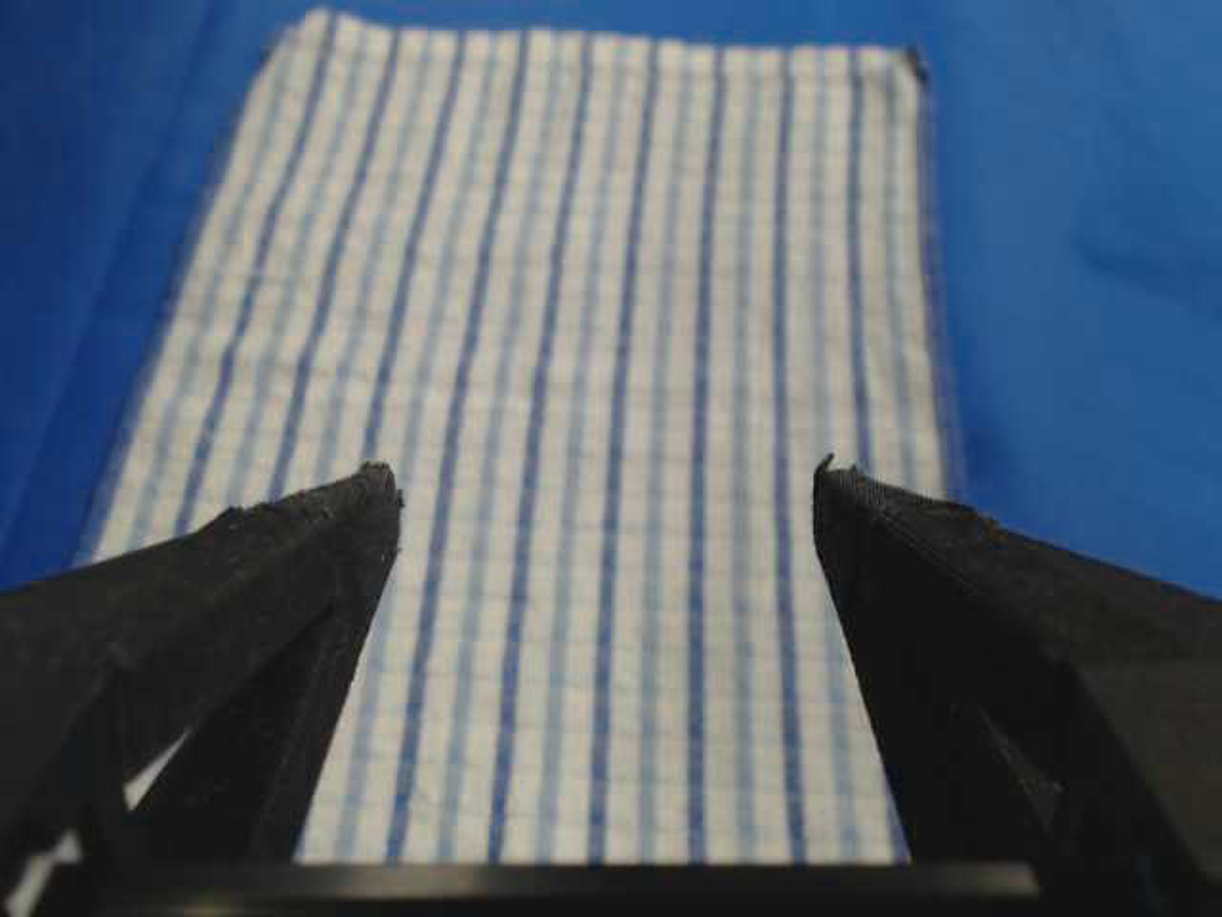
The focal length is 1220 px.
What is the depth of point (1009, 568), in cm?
10.7
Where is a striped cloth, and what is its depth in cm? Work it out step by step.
Pixel: (596, 281)
Opposite edges: (127, 423), (945, 476)
Size in the image = √((945 - 127)² + (476 - 423)²) = 820 px
Actual size ≈ 25.3 cm
Depth = focal length × actual size / size in the image = 1220 × 25.3 / 820 = 37.6 cm
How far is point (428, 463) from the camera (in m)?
0.375
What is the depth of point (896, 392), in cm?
38.4
